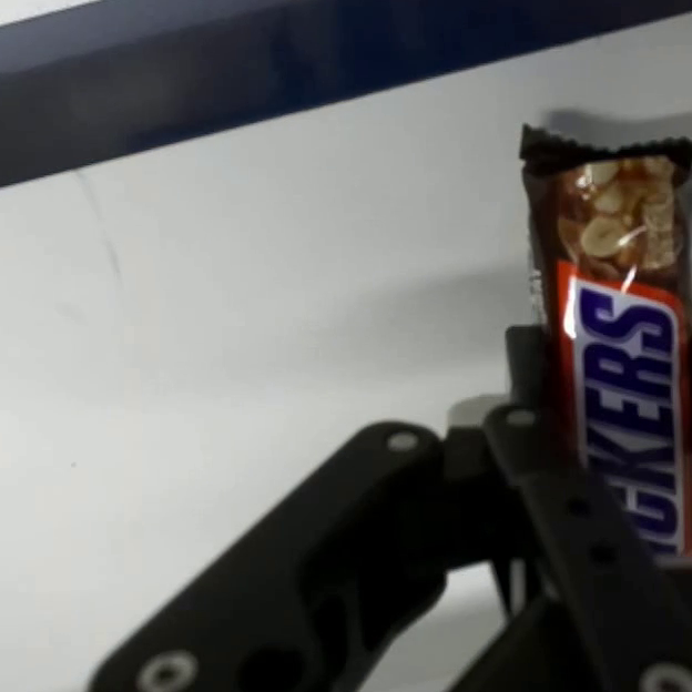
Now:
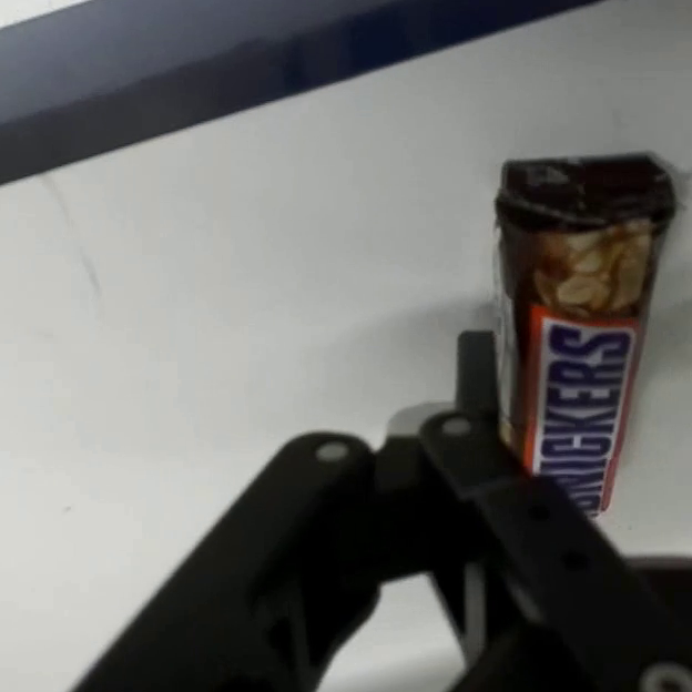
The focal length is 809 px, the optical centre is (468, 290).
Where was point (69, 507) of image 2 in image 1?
[77, 463]
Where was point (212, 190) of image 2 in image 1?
[227, 189]
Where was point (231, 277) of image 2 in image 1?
[239, 265]
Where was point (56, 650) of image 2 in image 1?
[53, 593]
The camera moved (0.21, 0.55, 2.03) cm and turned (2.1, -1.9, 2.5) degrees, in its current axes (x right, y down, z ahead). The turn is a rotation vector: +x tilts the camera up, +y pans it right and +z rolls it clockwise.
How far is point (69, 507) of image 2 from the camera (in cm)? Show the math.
Same point in image 1: (77, 463)
Lens distortion: small
With the camera's turn undone = (77, 463) rotated by (-2.1, 1.9, -2.5) degrees = (115, 508)
Parallax in x = 115 - 69 = 46 px
Pixels from centre = 115 - 468 = -353 px
Depth = (focal length * move right - pixels from centre * move ahead) / parallax = (809 * 0.21 - (-353) * 2.03) / 46 = (169.89 - (-716.59)) / 46 = 886.48 / 46 = 19.3 cm
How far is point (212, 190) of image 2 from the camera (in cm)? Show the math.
Same point in image 1: (227, 189)
Lens distortion: small
With the camera's turn undone = (227, 189) rotated by (-2.1, 1.9, -2.5) degrees = (253, 230)
Parallax in x = 253 - 212 = 41 px
Pixels from centre = 253 - 468 = -215 px
Depth = (focal length * move right - pixels from centre * move ahead) / parallax = (809 * 0.21 - (-215) * 2.03) / 41 = (169.89 - (-436.45)) / 41 = 606.34 / 41 = 14.8 cm
